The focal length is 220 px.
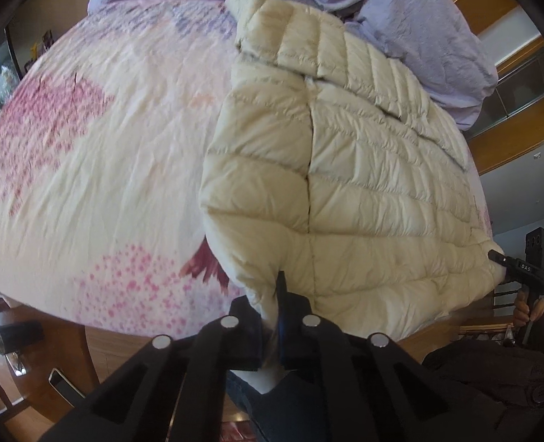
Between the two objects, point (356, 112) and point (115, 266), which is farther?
point (356, 112)

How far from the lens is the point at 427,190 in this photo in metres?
0.224

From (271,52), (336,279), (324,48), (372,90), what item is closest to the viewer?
(336,279)

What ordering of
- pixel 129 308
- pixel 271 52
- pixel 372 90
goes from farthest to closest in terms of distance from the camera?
pixel 372 90
pixel 271 52
pixel 129 308

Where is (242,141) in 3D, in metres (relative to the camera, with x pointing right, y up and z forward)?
(-0.020, 0.054, 0.144)

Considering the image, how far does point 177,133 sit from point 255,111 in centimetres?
6.6

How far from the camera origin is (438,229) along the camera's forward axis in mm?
219

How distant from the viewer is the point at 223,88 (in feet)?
0.616

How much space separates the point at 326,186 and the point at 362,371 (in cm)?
13.3

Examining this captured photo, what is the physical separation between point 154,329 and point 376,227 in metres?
0.192

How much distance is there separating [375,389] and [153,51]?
32.7cm

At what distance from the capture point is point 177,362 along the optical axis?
61 mm

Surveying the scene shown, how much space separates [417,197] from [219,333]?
0.242 m

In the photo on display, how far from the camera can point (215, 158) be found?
0.452 ft

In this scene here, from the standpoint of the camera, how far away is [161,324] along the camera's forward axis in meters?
0.121

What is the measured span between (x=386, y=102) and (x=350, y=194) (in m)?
0.170

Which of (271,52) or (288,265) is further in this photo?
(271,52)

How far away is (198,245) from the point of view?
0.473 ft

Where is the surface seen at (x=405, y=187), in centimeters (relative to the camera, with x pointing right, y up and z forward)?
(14.3, 3.6, 20.4)

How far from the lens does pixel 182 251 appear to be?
0.139 m

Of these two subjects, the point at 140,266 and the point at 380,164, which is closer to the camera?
the point at 140,266

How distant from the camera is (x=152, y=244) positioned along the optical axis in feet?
0.435

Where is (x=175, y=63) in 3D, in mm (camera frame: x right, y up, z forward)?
(-103, 171, 177)
